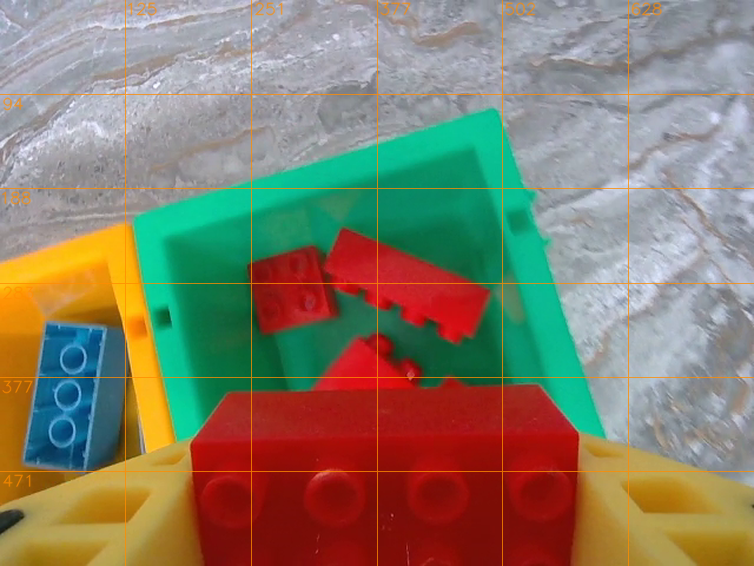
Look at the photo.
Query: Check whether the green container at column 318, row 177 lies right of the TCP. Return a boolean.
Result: False
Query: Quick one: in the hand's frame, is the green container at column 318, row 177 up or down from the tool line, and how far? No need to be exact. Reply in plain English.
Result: Nudge it 41 mm up.
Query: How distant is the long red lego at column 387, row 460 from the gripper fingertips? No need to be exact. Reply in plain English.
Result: It's 28 mm.
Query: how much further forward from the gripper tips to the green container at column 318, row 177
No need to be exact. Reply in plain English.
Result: 72 mm from the fingertips.
